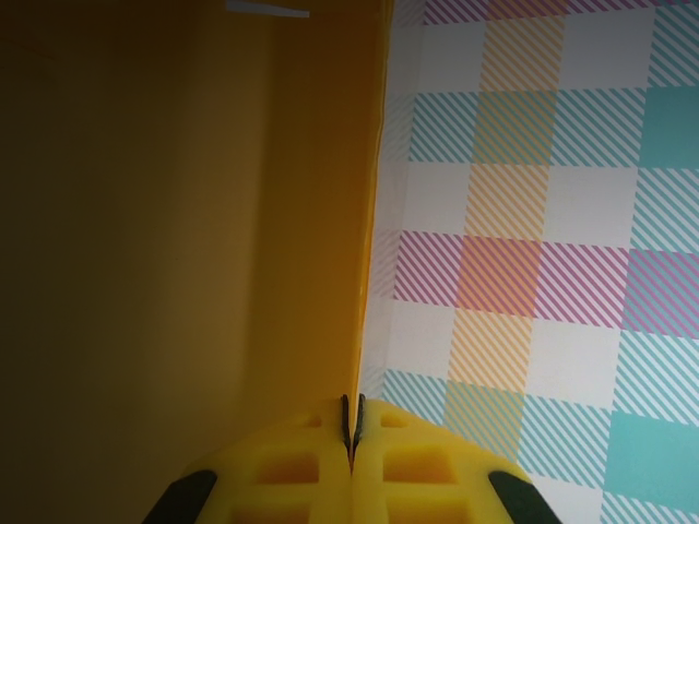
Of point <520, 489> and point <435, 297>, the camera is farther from point <435, 297>.
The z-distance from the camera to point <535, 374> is 48.7 cm.
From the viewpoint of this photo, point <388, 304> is 51.9 cm away.
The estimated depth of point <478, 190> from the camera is 51.3 cm.
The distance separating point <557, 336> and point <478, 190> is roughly 19.0 cm.
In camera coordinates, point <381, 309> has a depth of 49.3 cm.
